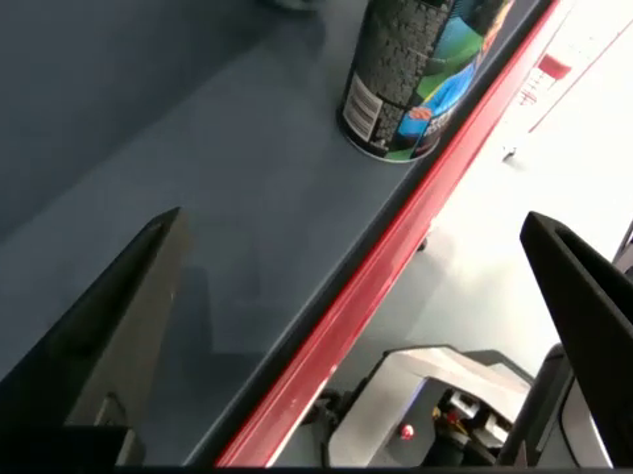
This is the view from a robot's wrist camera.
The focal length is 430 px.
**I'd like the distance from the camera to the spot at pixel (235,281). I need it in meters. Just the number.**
0.215

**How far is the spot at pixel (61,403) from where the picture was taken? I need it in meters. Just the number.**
0.068

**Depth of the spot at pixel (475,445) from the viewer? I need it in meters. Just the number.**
0.892

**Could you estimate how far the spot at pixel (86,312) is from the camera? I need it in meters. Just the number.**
0.085

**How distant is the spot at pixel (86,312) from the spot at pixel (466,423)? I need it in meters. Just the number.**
1.029

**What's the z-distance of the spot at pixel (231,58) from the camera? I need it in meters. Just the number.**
0.281

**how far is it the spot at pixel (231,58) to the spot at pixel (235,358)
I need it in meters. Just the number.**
0.192

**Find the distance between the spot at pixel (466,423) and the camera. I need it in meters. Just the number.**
0.951

